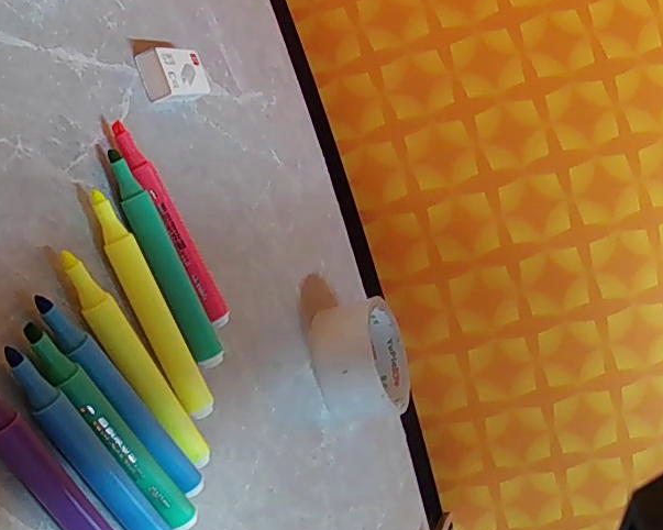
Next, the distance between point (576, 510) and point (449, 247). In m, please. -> Around 0.320 m.
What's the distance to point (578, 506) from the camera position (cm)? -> Around 74.9 cm.
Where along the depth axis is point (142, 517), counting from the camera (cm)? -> Around 28.3 cm.
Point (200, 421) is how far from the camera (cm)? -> Around 37.3 cm.
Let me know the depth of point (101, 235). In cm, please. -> Around 33.5 cm.
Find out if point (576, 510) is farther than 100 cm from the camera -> No.
